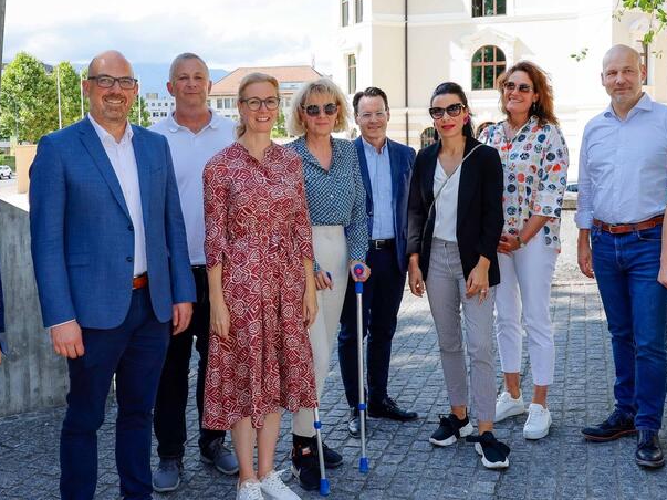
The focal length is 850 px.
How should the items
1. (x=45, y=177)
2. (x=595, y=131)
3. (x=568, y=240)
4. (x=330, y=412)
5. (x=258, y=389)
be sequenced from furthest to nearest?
1. (x=568, y=240)
2. (x=330, y=412)
3. (x=595, y=131)
4. (x=258, y=389)
5. (x=45, y=177)

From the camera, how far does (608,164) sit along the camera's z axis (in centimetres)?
512

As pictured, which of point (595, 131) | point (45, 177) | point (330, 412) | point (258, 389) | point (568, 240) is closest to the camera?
point (45, 177)

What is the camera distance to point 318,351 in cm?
477

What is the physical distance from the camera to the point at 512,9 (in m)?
43.0

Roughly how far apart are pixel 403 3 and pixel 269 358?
42.2m

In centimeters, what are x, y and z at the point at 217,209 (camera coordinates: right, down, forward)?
(-58, -20, 424)

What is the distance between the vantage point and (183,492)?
4.72 meters

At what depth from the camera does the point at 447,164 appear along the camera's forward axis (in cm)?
508

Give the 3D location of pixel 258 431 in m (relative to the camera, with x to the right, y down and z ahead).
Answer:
(-0.40, 0.97, 4.50)

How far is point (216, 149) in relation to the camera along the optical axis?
4977 millimetres

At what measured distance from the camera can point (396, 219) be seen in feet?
18.2

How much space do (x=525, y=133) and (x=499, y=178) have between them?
57 centimetres

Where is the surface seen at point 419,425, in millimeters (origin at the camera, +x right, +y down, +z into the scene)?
(602, 1221, 5837)

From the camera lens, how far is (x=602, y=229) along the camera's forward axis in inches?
205

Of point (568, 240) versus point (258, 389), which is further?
point (568, 240)

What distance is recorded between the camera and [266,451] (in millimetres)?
4512

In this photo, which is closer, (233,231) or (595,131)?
(233,231)

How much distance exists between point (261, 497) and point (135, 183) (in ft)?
5.62

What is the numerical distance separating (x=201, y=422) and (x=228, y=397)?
844 millimetres

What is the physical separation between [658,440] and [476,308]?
138cm

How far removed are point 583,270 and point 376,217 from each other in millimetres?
1450

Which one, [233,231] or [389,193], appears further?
[389,193]
